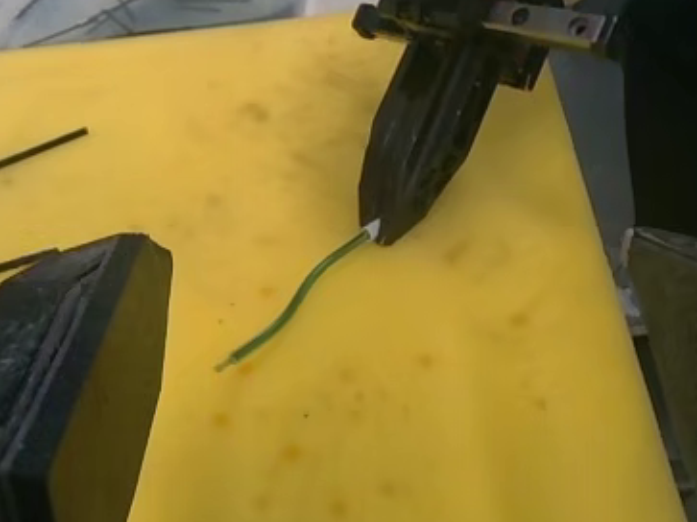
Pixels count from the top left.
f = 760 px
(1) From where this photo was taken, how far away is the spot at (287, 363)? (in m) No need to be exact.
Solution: 0.24 m
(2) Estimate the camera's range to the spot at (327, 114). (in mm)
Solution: 343 mm
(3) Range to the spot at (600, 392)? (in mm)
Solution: 219 mm
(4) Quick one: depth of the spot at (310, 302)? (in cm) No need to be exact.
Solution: 26 cm
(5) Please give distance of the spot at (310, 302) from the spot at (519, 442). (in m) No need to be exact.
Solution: 0.08 m
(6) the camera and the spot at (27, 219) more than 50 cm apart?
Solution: no
